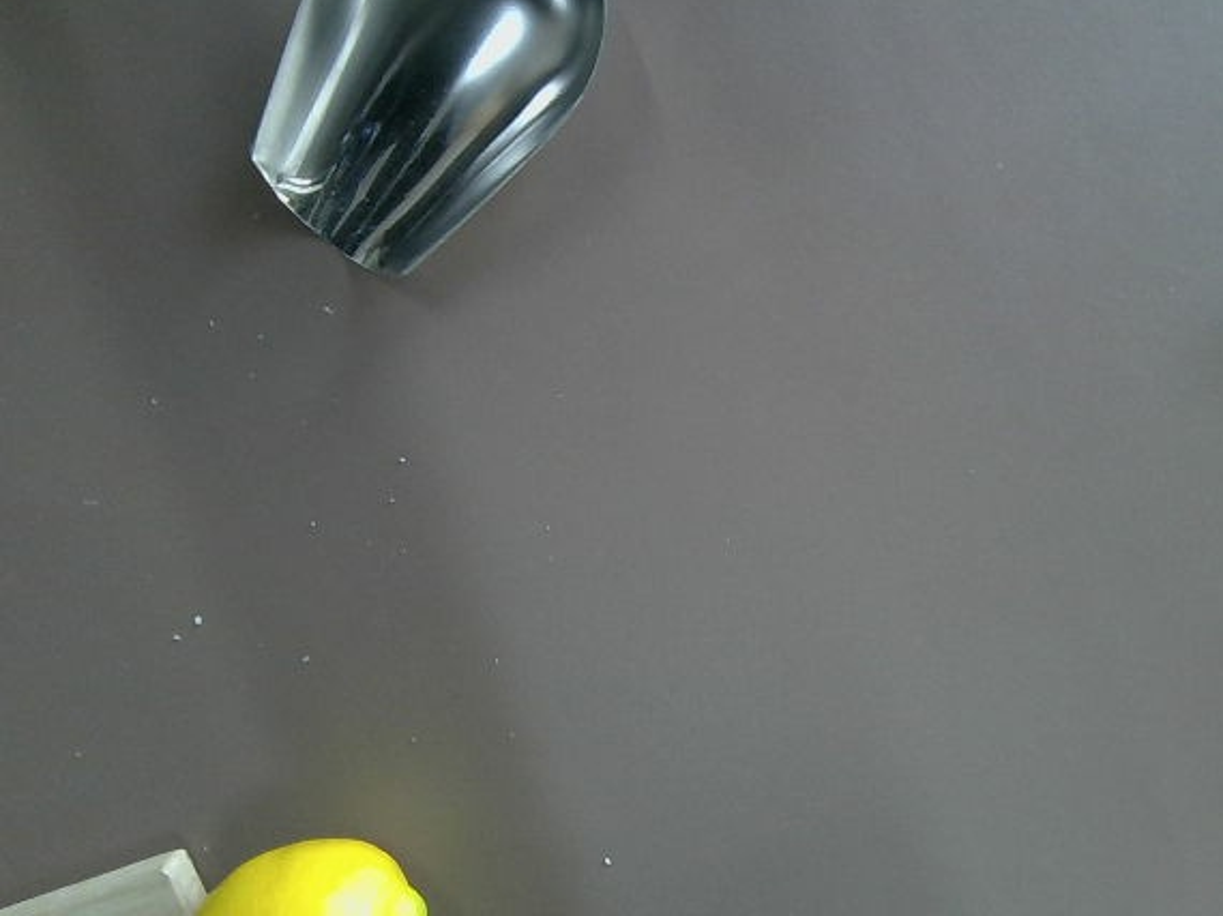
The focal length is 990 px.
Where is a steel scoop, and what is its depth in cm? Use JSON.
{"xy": [451, 20], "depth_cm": 33.6}
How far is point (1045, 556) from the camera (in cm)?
39.0
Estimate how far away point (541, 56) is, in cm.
33.8
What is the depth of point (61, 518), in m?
0.381
